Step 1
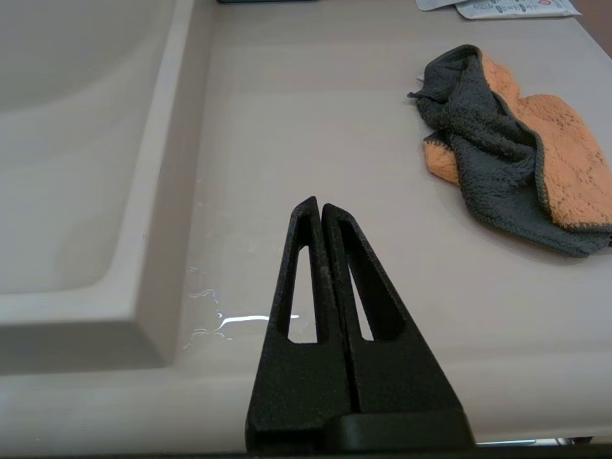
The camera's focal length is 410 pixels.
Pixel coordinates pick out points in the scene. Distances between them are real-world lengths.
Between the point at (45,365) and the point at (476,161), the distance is 0.29 meters.
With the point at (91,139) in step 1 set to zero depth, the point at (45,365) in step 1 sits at -0.13 meters.
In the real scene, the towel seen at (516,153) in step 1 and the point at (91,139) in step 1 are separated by 0.33 meters, point to point.
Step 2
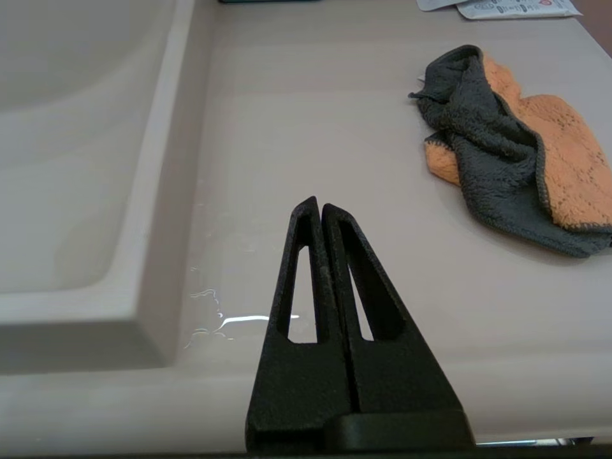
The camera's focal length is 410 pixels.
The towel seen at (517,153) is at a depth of 0.28 meters.
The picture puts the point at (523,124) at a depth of 0.28 meters.
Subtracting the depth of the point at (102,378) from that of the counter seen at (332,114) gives 0.11 meters.
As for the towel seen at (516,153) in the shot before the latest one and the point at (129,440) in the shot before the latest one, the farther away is the towel seen at (516,153) in the shot before the latest one.
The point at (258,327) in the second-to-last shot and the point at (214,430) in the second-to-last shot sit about 0.06 meters from each other.
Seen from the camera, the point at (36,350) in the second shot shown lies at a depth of 0.20 meters.
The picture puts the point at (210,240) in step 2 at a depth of 0.27 meters.
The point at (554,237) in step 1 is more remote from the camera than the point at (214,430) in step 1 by 0.05 meters.
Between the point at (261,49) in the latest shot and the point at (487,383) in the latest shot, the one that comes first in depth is the point at (487,383) in the latest shot.
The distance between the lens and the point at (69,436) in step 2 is 0.20 meters.
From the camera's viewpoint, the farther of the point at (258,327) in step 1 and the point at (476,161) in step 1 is the point at (476,161) in step 1.
